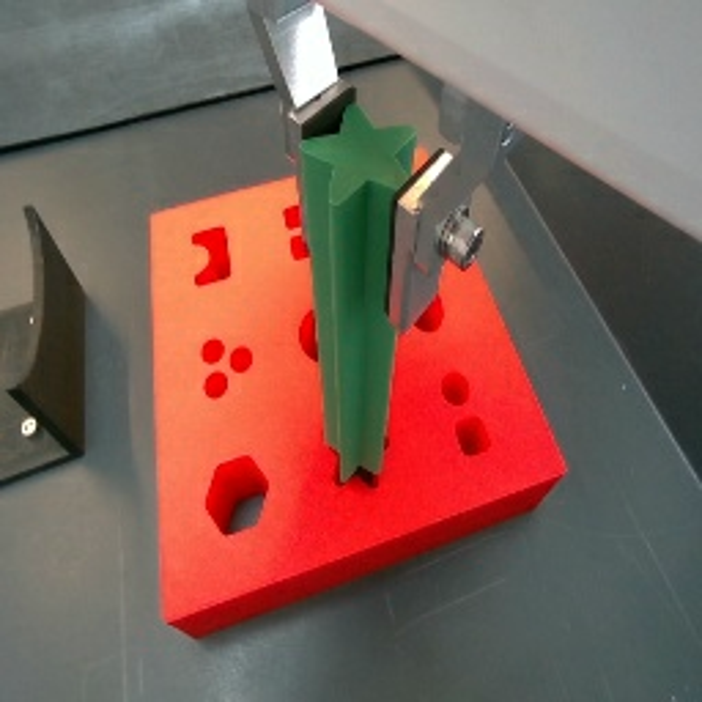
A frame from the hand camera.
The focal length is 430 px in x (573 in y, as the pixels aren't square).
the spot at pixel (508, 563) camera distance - 27.1 cm
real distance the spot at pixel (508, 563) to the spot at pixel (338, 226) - 22.6 cm
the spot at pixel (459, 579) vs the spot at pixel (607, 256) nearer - the spot at pixel (459, 579)
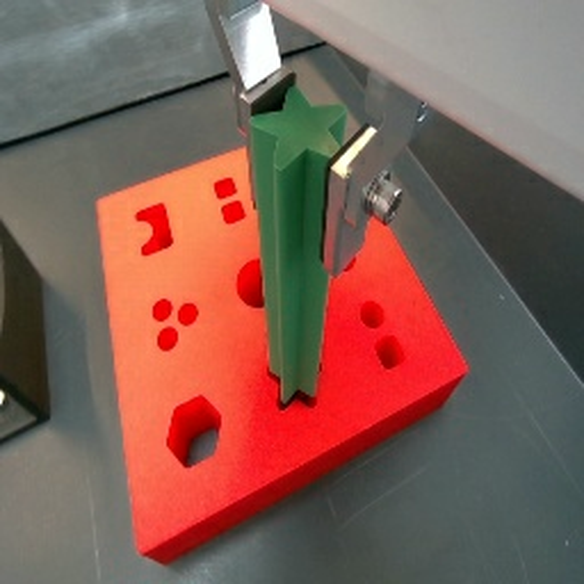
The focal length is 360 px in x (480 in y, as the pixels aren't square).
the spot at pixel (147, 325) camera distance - 26.1 cm
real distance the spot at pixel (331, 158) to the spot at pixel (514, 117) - 5.3 cm
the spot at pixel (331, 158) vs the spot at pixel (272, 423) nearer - the spot at pixel (331, 158)
